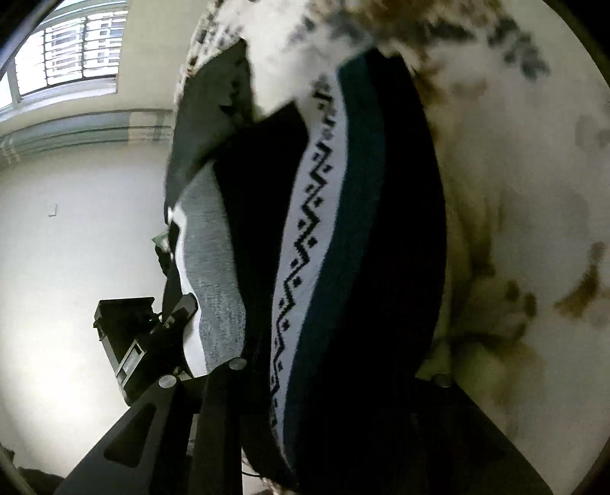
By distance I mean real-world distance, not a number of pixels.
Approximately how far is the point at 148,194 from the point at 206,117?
1954 millimetres

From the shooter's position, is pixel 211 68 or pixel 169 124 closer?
pixel 211 68

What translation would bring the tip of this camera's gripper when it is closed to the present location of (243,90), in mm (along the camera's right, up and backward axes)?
(-72, 211, -70)

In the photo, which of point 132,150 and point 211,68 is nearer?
point 211,68

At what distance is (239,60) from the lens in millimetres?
205

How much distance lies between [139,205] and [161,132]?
0.66 meters

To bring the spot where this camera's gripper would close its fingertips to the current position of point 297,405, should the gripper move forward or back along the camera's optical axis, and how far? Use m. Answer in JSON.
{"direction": "back", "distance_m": 0.070}

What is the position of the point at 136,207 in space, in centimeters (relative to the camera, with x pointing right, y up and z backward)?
(-150.1, 38.3, -158.7)

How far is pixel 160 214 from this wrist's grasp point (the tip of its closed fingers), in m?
2.10

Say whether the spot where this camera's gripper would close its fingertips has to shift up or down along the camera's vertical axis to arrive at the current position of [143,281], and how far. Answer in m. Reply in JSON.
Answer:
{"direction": "down", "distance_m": 0.220}

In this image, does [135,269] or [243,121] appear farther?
[135,269]

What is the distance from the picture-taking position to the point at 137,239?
161.4cm

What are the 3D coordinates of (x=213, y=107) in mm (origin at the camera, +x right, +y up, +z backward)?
(-111, 168, -216)

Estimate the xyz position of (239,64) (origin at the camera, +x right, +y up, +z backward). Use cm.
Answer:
(-8.4, 22.6, -20.3)

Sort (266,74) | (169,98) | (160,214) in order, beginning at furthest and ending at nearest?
(160,214), (169,98), (266,74)

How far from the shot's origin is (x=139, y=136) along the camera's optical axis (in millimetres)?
1397

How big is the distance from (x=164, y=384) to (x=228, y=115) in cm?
23.6

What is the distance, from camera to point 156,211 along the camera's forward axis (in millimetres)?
1707

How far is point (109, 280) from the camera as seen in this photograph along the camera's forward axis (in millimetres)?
1430

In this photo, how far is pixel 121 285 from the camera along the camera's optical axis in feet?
4.93

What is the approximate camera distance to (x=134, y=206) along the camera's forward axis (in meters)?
1.58

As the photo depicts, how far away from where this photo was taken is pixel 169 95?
48.53 inches

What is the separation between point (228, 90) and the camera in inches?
8.01

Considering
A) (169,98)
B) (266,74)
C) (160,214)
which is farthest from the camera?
(160,214)

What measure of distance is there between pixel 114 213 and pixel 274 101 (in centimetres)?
208.9

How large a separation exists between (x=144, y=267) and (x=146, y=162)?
3.085 feet

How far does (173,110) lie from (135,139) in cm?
41.5
